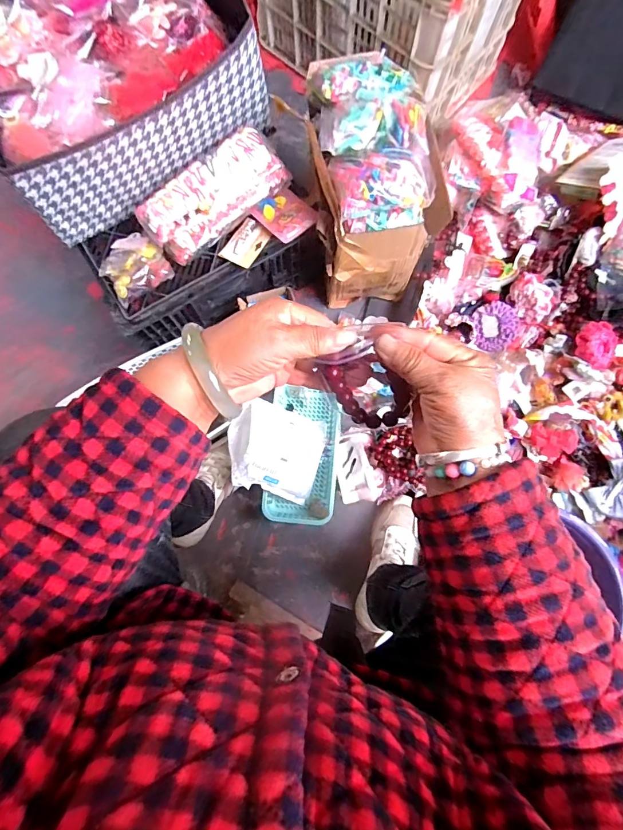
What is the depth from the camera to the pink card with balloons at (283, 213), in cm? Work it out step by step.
Edge pixels: (266, 198), (304, 233)
Real size across the view ≈ 8.5 cm
Size in pixels = √((304 − 266)² + (233 − 198)²) = 52 px
Focal length ≈ 400 px
Depth = focal length × real size ÷ size in pixels = 400 × 8.5 ÷ 52 = 65.4 cm
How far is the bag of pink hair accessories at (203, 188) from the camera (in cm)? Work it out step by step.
Edge pixels: (153, 242), (272, 149)
Real size across the view ≈ 23.8 cm
Size in pixels = √((272 − 153)² + (242 − 149)²) = 151 px
Depth = focal length × real size ÷ size in pixels = 400 × 23.8 ÷ 151 = 63.0 cm
